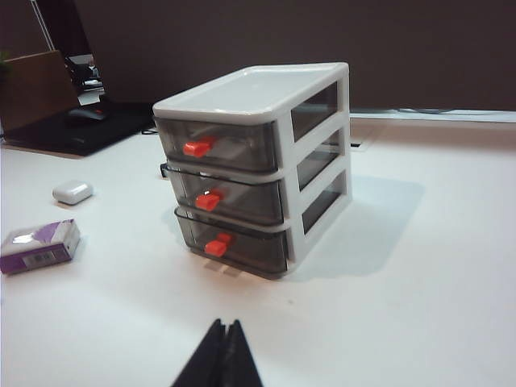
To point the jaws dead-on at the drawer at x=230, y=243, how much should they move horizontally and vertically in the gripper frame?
It's 2.7 cm left and 14.4 cm down in the gripper's frame.
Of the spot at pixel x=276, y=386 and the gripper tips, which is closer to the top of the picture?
The gripper tips are closer to the top edge than the spot at pixel x=276, y=386.
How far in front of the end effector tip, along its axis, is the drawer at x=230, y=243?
About 21.0 cm, forward only.
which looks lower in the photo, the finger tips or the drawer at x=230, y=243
The finger tips are lower in the photo.
